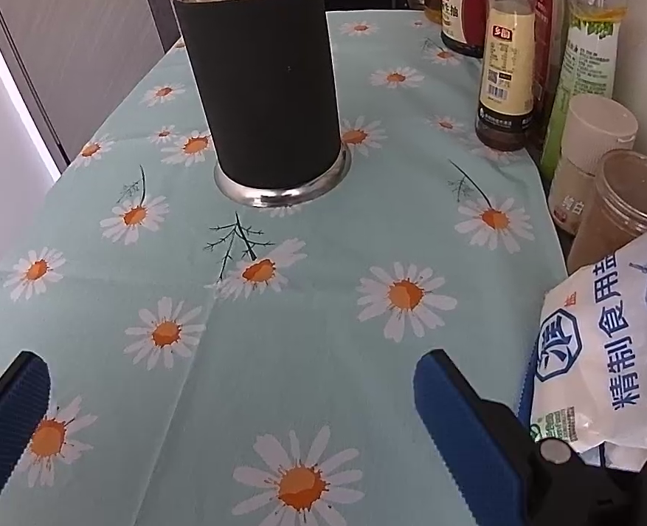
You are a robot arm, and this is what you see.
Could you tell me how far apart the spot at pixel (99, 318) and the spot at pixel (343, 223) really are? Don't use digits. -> nineteen centimetres
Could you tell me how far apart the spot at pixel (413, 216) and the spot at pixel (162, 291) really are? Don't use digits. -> nineteen centimetres
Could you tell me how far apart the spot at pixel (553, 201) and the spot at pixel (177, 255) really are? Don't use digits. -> twenty-eight centimetres
